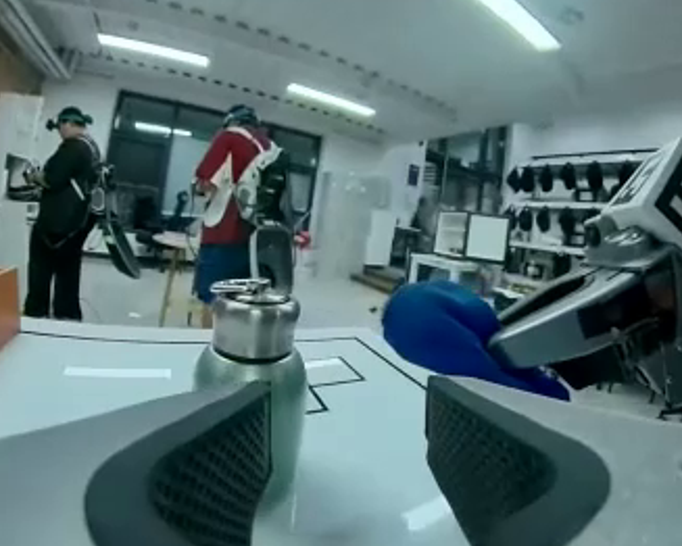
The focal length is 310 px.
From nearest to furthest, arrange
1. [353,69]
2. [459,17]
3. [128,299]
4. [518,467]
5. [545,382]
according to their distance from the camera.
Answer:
[518,467], [545,382], [459,17], [128,299], [353,69]

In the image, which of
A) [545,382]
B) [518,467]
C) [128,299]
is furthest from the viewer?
[128,299]

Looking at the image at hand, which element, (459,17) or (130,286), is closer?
(459,17)

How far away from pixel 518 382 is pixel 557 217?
10.526 ft

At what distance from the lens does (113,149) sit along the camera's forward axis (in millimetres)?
4127

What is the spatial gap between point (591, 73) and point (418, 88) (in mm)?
2185

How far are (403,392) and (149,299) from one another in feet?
10.685

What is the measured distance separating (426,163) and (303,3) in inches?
145.85

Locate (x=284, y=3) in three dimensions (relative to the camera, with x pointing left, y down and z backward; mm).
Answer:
(566, -2530, -2301)

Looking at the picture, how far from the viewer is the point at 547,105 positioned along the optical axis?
10.713ft

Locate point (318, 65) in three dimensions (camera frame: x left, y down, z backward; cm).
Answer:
(29.7, -248.3, -327.1)

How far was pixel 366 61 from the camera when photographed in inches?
128.67

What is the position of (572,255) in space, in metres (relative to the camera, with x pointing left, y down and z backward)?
(-2.156, -0.103, -2.538)

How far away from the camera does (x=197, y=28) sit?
256.4 cm

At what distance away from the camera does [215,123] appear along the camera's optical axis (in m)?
4.547

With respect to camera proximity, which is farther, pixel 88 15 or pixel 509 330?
pixel 88 15

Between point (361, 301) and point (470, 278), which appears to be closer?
point (470, 278)

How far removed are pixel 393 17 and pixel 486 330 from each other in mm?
3244

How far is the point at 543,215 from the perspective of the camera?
2.748m

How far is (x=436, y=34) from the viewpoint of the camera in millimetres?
2450

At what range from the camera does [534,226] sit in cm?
286.7

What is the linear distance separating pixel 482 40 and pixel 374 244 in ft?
12.589

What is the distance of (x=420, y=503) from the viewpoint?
215 millimetres
